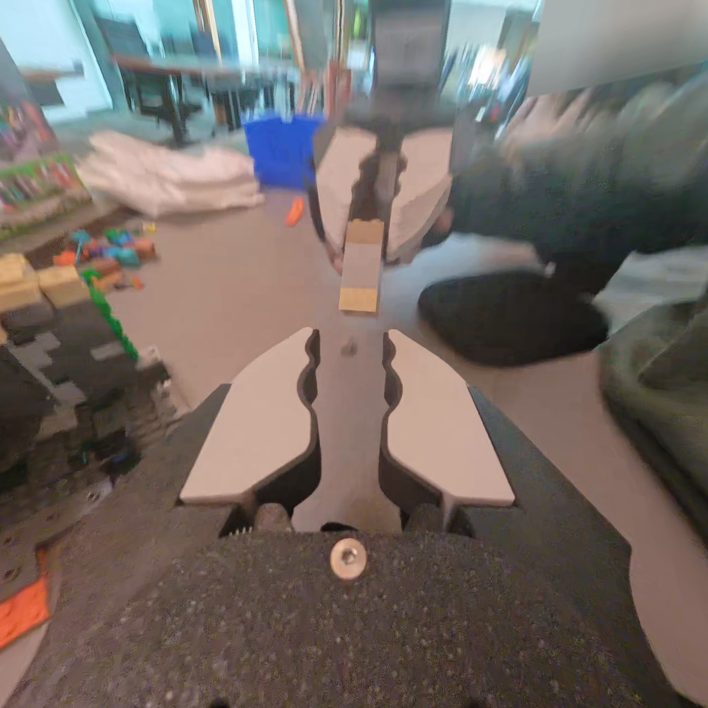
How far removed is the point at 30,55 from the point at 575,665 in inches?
247.05

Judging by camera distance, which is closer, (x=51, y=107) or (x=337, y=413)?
(x=337, y=413)

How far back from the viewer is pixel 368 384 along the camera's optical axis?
9.25 inches

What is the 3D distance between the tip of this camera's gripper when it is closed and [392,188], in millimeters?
107

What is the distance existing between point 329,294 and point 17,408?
0.803 feet

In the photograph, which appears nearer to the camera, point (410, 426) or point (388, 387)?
point (410, 426)

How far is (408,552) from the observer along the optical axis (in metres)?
0.050

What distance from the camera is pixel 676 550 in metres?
0.166

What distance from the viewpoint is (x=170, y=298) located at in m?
0.293

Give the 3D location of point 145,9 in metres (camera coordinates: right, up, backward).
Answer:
(-2.777, 4.581, -3.949)

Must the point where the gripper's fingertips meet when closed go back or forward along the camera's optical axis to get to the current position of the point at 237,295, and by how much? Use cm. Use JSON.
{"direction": "forward", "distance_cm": 16.3}

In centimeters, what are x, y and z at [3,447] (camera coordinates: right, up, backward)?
(-19.9, -5.3, -16.9)

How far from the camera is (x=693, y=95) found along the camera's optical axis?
0.236 meters

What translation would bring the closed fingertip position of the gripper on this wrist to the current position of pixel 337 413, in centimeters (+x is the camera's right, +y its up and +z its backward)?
(-1.0, -5.2, -7.1)

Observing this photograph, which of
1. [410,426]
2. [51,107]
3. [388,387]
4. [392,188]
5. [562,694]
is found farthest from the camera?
[51,107]

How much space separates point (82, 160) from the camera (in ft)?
1.544

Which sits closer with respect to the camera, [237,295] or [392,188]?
[392,188]

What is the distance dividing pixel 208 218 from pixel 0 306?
35.8cm

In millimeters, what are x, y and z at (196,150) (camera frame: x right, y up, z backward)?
(-397, 512, -748)

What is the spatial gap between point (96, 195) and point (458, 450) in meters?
0.641

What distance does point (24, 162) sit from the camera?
1.199ft

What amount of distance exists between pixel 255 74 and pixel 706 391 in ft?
14.723

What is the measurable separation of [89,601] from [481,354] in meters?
0.259

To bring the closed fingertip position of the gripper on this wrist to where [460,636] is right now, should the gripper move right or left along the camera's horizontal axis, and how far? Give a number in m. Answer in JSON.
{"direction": "right", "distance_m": 0.016}

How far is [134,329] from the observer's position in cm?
25.9

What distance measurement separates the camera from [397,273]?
0.363 meters

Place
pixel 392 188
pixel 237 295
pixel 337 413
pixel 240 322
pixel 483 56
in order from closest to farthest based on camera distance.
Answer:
pixel 392 188, pixel 337 413, pixel 240 322, pixel 237 295, pixel 483 56
